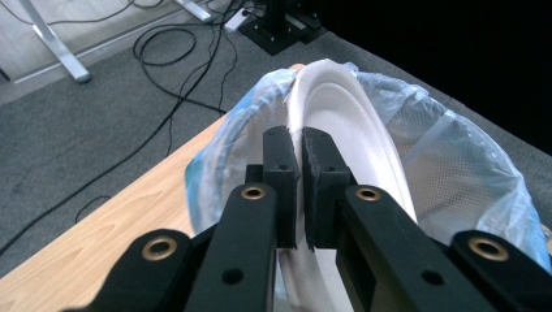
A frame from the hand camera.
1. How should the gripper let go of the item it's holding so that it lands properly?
Keep it over the open mouth of the lined bin, then open the jaws so it drops inside.
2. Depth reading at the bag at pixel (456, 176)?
The image puts the bag at pixel (456, 176) at a depth of 26 cm.
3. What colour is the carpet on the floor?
Grey
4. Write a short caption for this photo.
A black gripper holds a white plate or shallow dish over a bin lined with a translucent plastic bag.
